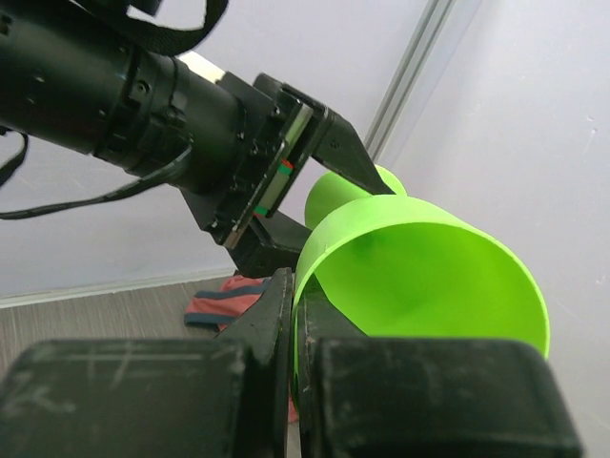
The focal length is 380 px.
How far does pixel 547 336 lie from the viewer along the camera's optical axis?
10.6 cm

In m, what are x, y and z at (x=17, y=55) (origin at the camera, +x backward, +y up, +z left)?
(-0.126, 0.060, 0.096)

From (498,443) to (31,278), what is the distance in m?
0.658

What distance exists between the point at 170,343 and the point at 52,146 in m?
0.524

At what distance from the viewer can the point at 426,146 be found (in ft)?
2.153

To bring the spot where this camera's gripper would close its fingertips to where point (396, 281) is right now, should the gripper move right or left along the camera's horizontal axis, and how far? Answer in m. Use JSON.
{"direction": "right", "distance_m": 0.048}

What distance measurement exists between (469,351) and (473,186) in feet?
2.047

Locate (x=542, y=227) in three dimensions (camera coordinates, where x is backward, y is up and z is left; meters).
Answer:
(-0.518, 0.008, -0.339)

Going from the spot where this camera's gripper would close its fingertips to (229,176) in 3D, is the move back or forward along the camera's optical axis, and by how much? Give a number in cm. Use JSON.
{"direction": "forward", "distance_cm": 3.3}

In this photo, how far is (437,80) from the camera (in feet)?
2.070

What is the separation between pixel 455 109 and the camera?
61.0 centimetres

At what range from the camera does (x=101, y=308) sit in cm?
53.3

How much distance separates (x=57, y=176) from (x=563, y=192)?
2.188ft

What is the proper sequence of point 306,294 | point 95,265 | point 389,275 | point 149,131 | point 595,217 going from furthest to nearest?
1. point 95,265
2. point 595,217
3. point 389,275
4. point 149,131
5. point 306,294

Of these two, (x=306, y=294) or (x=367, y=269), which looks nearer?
(x=306, y=294)

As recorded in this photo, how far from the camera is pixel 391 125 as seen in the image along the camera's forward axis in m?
0.701

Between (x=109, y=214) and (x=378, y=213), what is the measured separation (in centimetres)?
52.8

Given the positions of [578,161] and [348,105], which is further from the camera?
[348,105]

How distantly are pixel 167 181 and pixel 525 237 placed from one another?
1.745 ft

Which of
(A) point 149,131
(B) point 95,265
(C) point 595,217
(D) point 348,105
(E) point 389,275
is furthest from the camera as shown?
(D) point 348,105

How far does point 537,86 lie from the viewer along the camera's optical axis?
0.514 meters

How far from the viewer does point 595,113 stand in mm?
466

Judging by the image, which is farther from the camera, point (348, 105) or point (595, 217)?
point (348, 105)

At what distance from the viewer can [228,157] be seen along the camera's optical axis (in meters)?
0.181

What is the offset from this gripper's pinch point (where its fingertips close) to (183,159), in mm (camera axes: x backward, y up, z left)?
(-18, 51, 50)

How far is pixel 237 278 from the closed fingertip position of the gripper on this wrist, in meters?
0.507

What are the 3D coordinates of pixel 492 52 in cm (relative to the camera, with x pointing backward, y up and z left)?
(-55.9, 27.3, -29.0)
